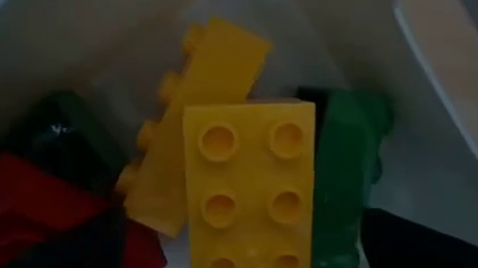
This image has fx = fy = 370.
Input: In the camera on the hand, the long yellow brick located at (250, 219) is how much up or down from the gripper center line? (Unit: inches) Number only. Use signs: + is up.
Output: 0.3
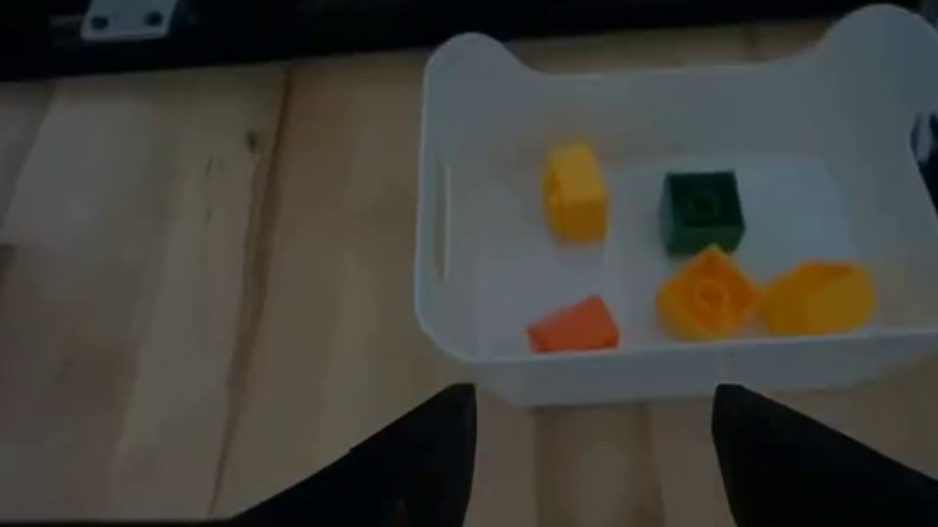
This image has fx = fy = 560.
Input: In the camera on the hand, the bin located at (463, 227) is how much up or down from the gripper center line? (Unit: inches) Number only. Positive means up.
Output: 0.2
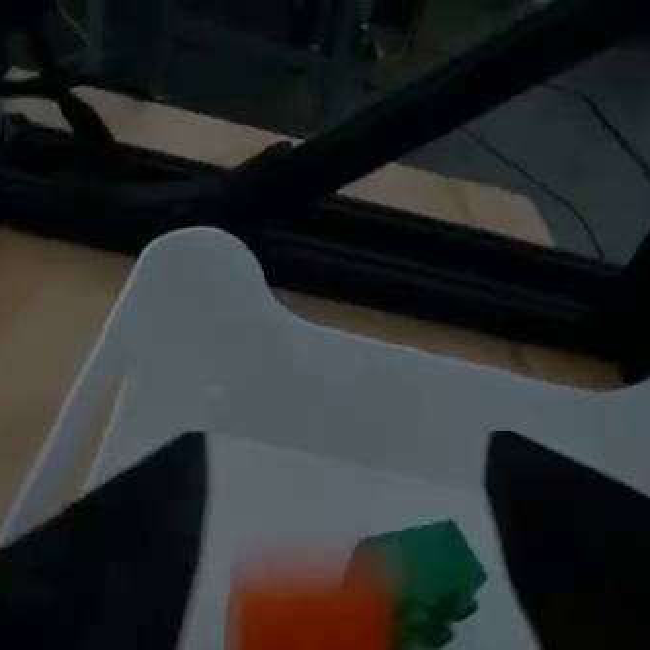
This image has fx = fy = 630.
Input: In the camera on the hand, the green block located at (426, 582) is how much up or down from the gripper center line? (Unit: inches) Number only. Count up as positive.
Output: -2.2
